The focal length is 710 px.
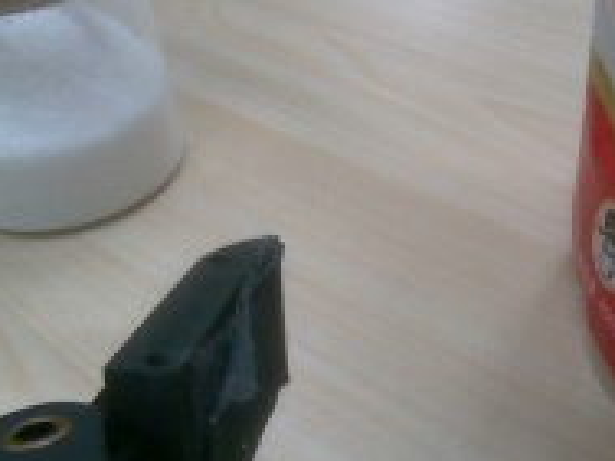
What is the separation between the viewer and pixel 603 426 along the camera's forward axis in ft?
0.552

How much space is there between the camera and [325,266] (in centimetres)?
22.1

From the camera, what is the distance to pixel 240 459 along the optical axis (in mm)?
82

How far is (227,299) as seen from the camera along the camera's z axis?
0.084m

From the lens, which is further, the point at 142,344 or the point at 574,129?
the point at 574,129

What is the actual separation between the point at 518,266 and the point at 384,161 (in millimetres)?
69

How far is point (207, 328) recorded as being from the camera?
3.01 inches

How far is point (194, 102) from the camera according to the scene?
29.9 cm

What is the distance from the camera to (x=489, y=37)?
32.4 centimetres

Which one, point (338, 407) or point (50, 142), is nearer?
point (338, 407)

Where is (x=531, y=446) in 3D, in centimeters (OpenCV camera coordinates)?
(5.5, 5.3, 16.7)

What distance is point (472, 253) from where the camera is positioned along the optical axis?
0.219 m

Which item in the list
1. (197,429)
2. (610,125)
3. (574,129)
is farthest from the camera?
(574,129)

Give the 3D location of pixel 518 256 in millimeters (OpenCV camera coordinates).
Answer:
(66, 8, 216)

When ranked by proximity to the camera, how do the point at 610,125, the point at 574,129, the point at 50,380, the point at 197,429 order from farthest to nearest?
1. the point at 574,129
2. the point at 50,380
3. the point at 610,125
4. the point at 197,429

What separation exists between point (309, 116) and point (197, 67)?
65 mm

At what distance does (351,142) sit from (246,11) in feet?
0.413

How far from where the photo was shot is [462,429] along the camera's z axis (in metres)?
0.173

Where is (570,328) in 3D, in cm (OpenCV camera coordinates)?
(7.5, 2.8, 19.3)

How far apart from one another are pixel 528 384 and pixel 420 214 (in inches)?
2.92

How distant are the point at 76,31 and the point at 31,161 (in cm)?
4.2
